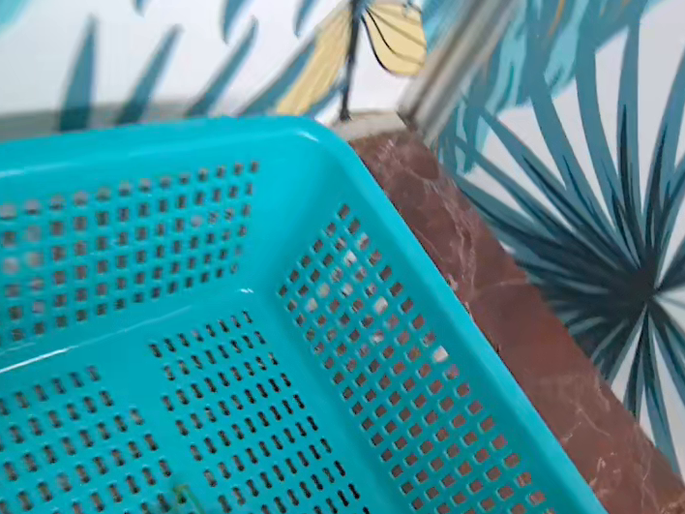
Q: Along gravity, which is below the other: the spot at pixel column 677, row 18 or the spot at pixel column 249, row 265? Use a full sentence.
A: Of the spot at pixel column 677, row 18 and the spot at pixel column 249, row 265, the spot at pixel column 249, row 265 is lower.
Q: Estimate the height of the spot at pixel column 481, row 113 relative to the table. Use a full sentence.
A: Relative to the table, the height of the spot at pixel column 481, row 113 is 2.7 cm.
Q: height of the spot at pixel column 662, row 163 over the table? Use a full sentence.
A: The spot at pixel column 662, row 163 is 12.1 cm above the table.
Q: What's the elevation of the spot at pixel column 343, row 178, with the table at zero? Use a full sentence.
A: Measured up from the table, the spot at pixel column 343, row 178 is at 10.3 cm.
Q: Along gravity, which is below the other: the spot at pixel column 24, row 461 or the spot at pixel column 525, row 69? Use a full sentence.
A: The one that's lower is the spot at pixel column 24, row 461.
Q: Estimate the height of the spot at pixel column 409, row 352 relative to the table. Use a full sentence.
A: The spot at pixel column 409, row 352 is 7.3 cm above the table.
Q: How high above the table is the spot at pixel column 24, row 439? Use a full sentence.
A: Relative to the table, the height of the spot at pixel column 24, row 439 is 0.0 cm.
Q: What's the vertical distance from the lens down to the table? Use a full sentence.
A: The camera is 33.0 cm above the table.
